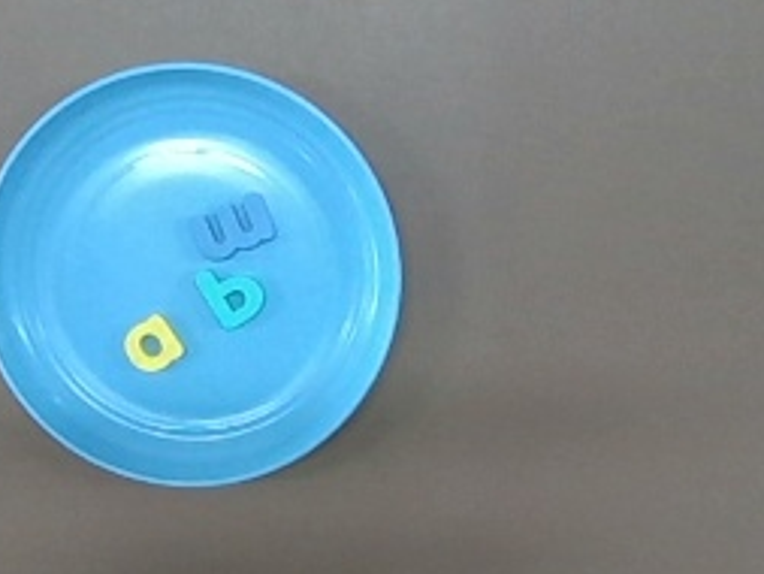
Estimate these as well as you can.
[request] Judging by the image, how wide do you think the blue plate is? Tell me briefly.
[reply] Measured across, the blue plate comes to 19.7 centimetres.
